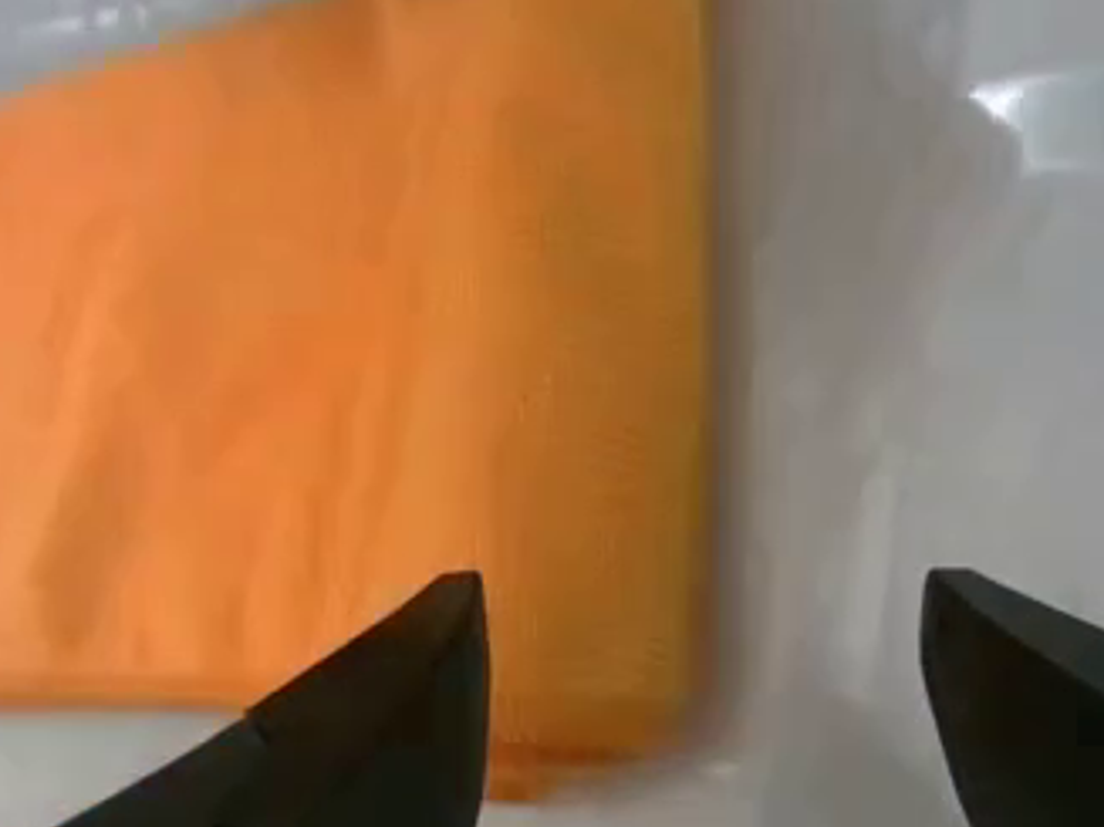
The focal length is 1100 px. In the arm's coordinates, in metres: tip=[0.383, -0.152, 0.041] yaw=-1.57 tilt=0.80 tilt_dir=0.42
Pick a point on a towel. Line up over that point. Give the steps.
Towel: at (224, 386)
Where the gripper would land: (818, 703)
Offset right in the picture ≈ -0.111 m
Offset up in the picture ≈ 0.066 m
Picture right, in the arm's axes = (cos(yaw), sin(yaw)) = (cos(-1.57), sin(-1.57)) = (0.001, -1.000)
Picture up, in the arm's axes = (-sin(yaw), cos(yaw)) = (1.000, 0.001)
Move = offset right × picture right + offset up × picture up = -0.111 × (0.001, -1.000) + 0.066 × (1.000, 0.001) = (0.066, 0.111) m
Target = tip + move = (0.383, -0.152) + (0.066, 0.111) = (0.449, -0.041) m
Length of the move = √(0.066² + 0.111²) = 0.129 m
Lined up already (within 0.02 m)? 0.129 ≥ 0.02, so no
